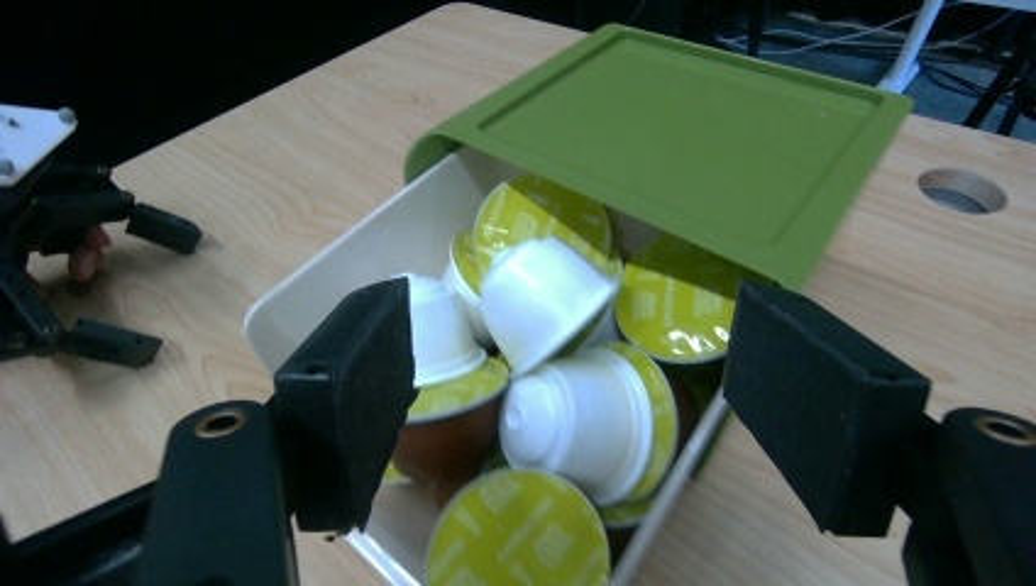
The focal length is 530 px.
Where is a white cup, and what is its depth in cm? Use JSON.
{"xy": [577, 423], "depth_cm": 15.9}
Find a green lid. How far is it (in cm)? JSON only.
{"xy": [722, 142], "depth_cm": 19.2}
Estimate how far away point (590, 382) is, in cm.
16.5
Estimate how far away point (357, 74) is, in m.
0.531
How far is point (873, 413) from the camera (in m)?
0.065
